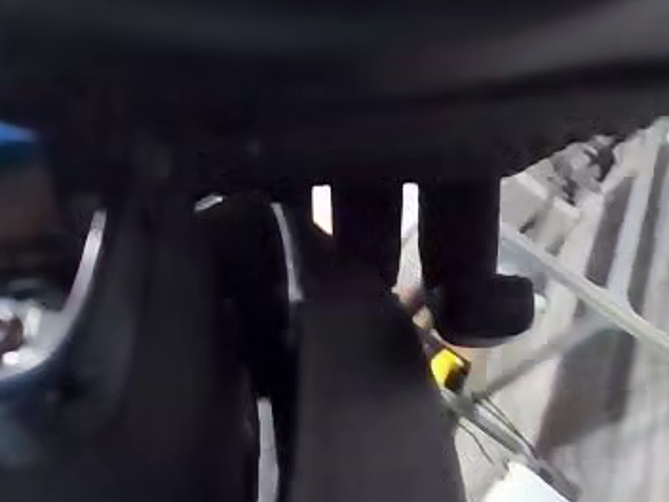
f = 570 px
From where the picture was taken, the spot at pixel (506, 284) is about 128 mm away.
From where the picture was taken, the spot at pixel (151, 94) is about 52 mm away.
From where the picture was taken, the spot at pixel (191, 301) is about 61 mm away.
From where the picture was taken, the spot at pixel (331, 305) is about 74 mm away.
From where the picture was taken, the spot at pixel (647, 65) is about 58 mm away.
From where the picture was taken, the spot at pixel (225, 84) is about 52 mm away.
